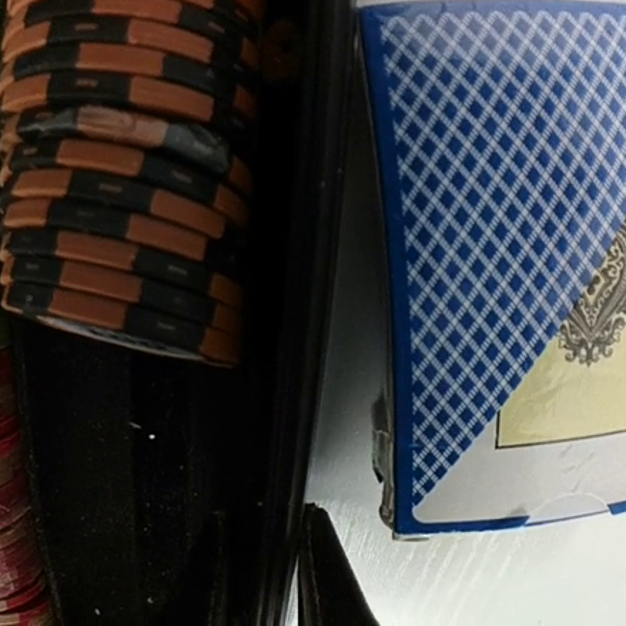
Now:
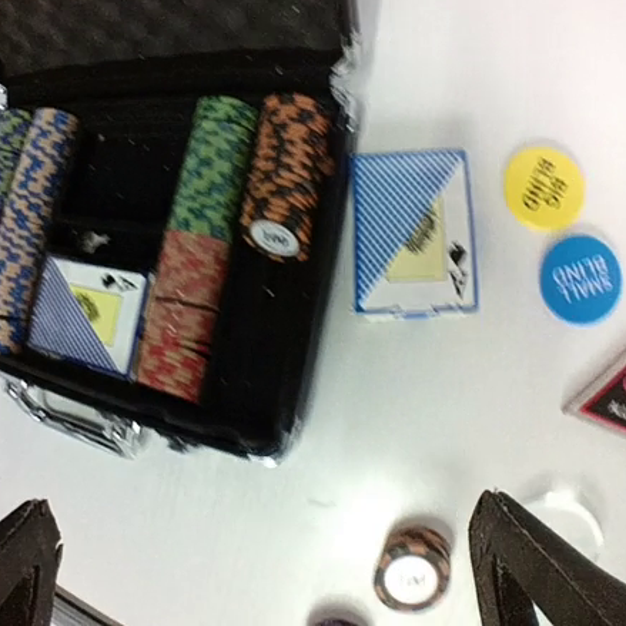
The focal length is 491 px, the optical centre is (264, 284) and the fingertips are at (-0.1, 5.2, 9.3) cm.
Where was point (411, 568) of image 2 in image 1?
out of view
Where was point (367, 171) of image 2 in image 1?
[416, 72]
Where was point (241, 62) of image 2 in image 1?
out of view
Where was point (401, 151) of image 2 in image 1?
[522, 3]
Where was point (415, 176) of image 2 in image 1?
[572, 92]
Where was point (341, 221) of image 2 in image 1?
[334, 239]
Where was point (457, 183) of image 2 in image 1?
out of view
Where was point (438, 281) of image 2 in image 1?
out of view
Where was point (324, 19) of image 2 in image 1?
out of view
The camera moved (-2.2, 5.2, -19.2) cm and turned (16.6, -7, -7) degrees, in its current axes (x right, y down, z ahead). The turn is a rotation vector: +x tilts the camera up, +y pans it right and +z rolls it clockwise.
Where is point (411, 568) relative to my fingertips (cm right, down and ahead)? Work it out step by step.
Same point in image 1: out of view, so can't triangulate
Estimated depth ≈ 22.2 cm
Right of the camera ≈ 7.7 cm
Down from the camera ≈ 15.0 cm
Offset = (right, down, depth) - fingertips = (7.7, 15.0, 22.2) - (-0.1, 5.2, 9.3) = (7.8, 9.8, 12.9) cm
Between the fingers? no
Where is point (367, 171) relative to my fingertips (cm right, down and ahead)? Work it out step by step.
Same point in image 1: (416, 72)
Lens distortion: significant, but it mostly cancels in the depth
Corrected for the turn = (416, 72) rotated by (-16.6, 7, 7) degrees = (487, 242)
Disparity in x = 487 - 367 = 120 px
Pixels from centre = 487 - 264 = 223 px
Depth = (focal length × move right - pixels from centre × move ahead) / disparity = (491 × (-2.2) - 223 × (-19.2)) / 120 = (-1080.2 - (-4281.6)) / 120 = 3201.4 / 120 = 26.7 cm
Right of the camera ≈ 5.7 cm
Down from the camera ≈ -6.3 cm
Offset = (right, down, depth) - fingertips = (5.7, -6.3, 26.7) - (-0.1, 5.2, 9.3) = (5.8, -11.5, 17.4) cm
Between the fingers? no
